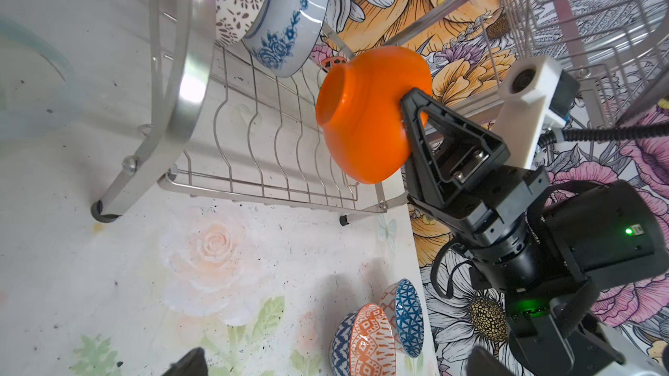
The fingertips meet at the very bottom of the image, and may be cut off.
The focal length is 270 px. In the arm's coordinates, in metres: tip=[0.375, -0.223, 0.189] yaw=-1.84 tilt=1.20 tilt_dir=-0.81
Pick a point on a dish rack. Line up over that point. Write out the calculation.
Dish rack: pixel (183, 88)
Where the gripper would land: (135, 362)
Gap right in the picture ≈ -0.061 m (measured in the arm's xy plane; from this camera angle, the point appears right of the landing spot)
Gap up in the picture ≈ 0.097 m
Picture right, in the arm's axes = (cos(yaw), sin(yaw)) = (cos(-1.84), sin(-1.84)) = (-0.266, -0.964)
Picture up, in the arm's axes = (-sin(yaw), cos(yaw)) = (0.964, -0.266)
Move = gap right × picture right + gap up × picture up = -0.061 × (-0.266, -0.964) + 0.097 × (0.964, -0.266) = (0.110, 0.033) m
Target = tip + move = (0.375, -0.223) + (0.110, 0.033) = (0.485, -0.190) m
Length of the move = √(0.110² + 0.033²) = 0.115 m
Already lined up (within 0.02 m)? 0.115 ≥ 0.02, so no
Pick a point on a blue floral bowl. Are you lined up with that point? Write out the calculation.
Blue floral bowl: pixel (285, 39)
Where the gripper would land: (135, 362)
Gap right in the picture ≈ 0.005 m
Gap up in the picture ≈ 0.238 m
Picture right, in the arm's axes = (cos(yaw), sin(yaw)) = (cos(-1.84), sin(-1.84)) = (-0.266, -0.964)
Picture up, in the arm's axes = (-sin(yaw), cos(yaw)) = (0.964, -0.266)
Move = gap right × picture right + gap up × picture up = 0.005 × (-0.266, -0.964) + 0.238 × (0.964, -0.266) = (0.228, -0.068) m
Target = tip + move = (0.375, -0.223) + (0.228, -0.068) = (0.603, -0.291) m
Length of the move = √(0.228² + (-0.068)²) = 0.238 m
Lined up (within 0.02 m)? 0.238 ≥ 0.02, so no
